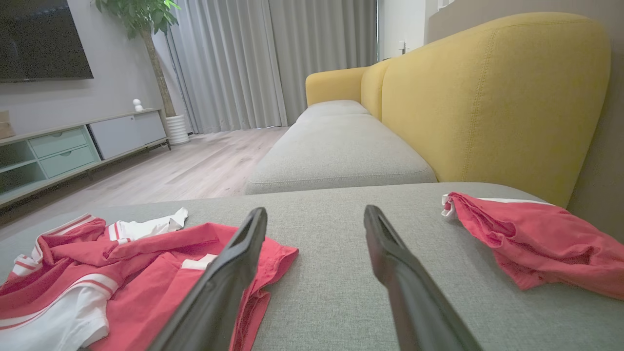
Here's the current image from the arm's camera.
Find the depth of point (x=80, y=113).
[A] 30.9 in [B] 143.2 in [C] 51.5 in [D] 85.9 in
[D] 85.9 in
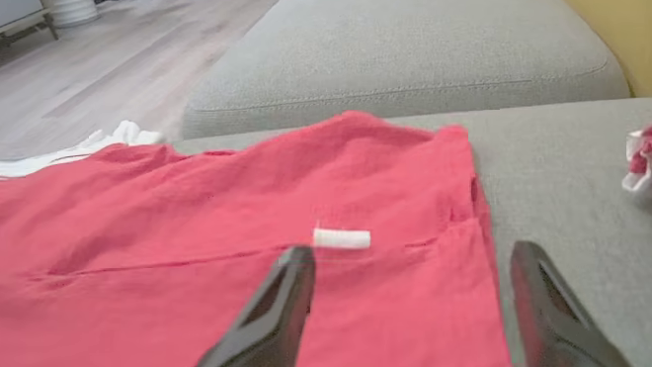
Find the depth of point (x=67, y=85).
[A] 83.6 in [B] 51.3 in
[A] 83.6 in
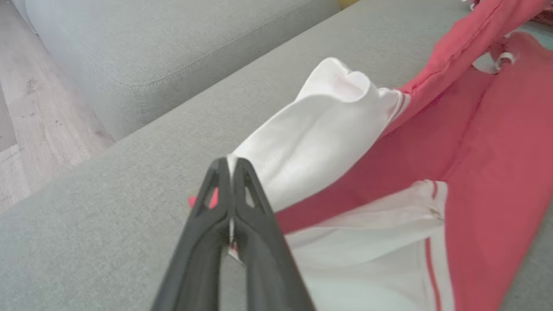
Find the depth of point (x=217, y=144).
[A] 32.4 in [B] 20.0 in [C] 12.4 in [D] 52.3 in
[C] 12.4 in
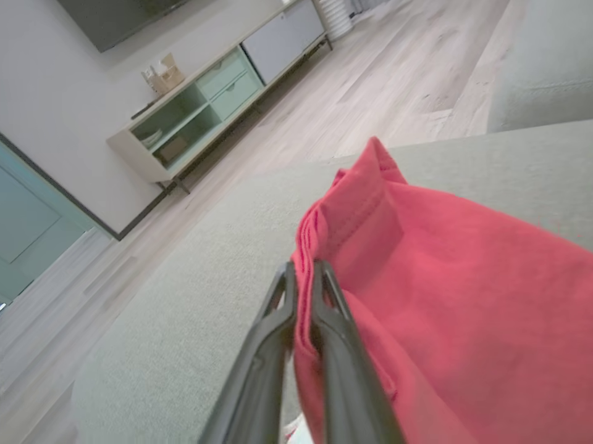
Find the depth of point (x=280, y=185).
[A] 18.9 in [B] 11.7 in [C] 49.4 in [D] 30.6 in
[A] 18.9 in
